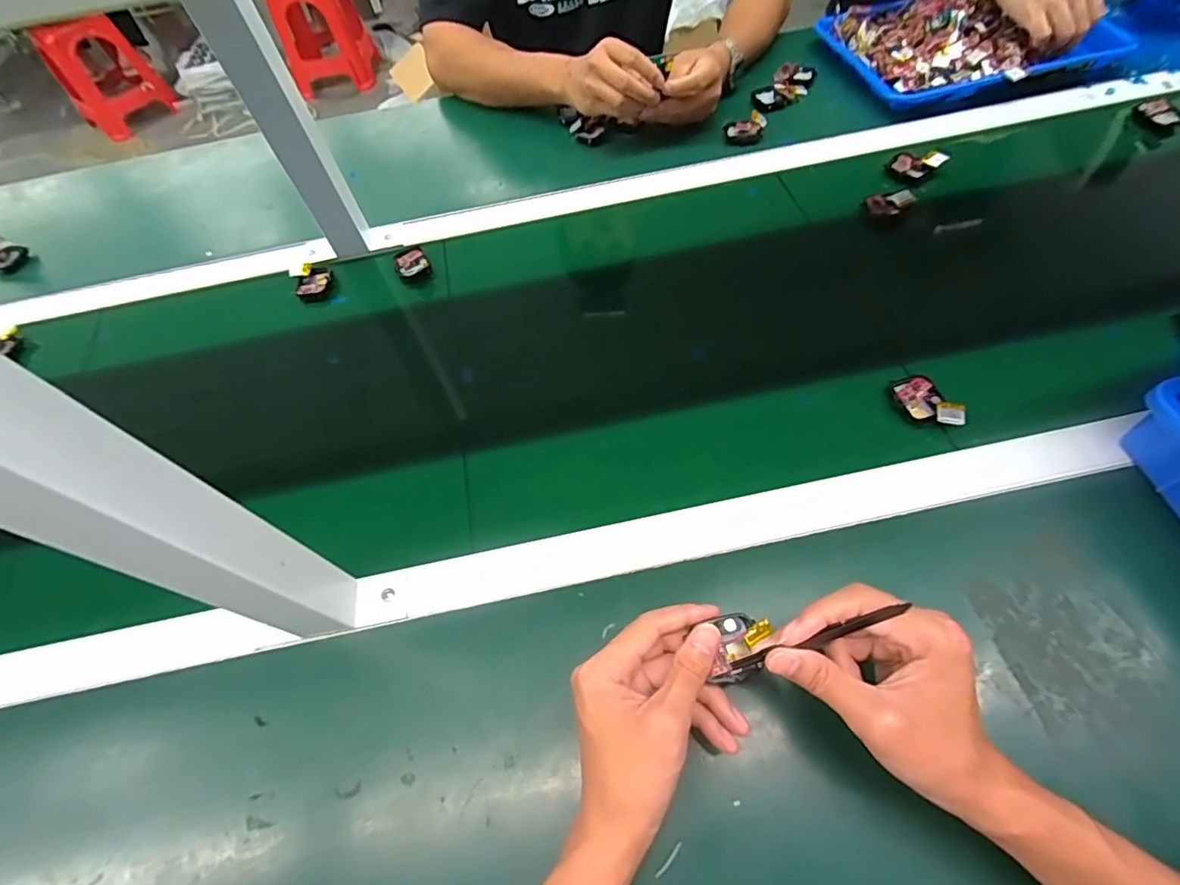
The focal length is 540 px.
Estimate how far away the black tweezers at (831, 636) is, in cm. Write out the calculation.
Opposite edges: (734, 666), (910, 602)
True span across the line of sight: about 10.6 cm
Span in pixels = sqrt((910 - 734)^2 + (666 - 602)^2) = 187 px
Depth = focal length * true span / span in pixels = 540 * 10.6 / 187 = 30.6 cm
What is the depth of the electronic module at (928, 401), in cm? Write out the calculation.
Opposite edges: (901, 380), (960, 426)
True span across the line of sight: about 6.5 cm
Span in pixels = sqrt((960 - 901)^2 + (426 - 380)^2) = 75 px
Depth = focal length * true span / span in pixels = 540 * 6.5 / 75 = 46.8 cm
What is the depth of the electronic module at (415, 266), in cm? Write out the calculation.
Opposite edges: (395, 271), (429, 259)
True span across the line of sight: about 4.1 cm
Span in pixels = sqrt((429 - 395)^2 + (271 - 259)^2) = 36 px
Depth = focal length * true span / span in pixels = 540 * 4.1 / 36 = 61.5 cm
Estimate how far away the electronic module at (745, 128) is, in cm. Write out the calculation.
Opposite edges: (725, 140), (766, 119)
True span across the line of sight: about 5.9 cm
Span in pixels = sqrt((766 - 725)^2 + (140 - 119)^2) = 46 px
Depth = focal length * true span / span in pixels = 540 * 5.9 / 46 = 69.3 cm
